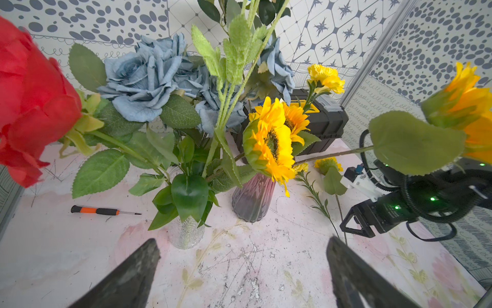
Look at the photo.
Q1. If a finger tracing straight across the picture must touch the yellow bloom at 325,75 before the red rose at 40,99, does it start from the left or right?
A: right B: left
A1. A

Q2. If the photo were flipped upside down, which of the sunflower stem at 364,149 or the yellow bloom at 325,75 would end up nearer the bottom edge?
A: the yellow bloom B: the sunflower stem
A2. A

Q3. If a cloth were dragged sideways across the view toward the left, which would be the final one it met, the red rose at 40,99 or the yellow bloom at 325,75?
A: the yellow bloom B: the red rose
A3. B

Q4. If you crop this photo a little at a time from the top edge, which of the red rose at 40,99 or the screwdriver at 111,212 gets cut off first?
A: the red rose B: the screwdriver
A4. A

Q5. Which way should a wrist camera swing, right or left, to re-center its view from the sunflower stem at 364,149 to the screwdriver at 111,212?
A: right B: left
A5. B

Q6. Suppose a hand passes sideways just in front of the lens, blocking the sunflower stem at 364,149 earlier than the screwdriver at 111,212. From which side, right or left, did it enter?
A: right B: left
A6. A

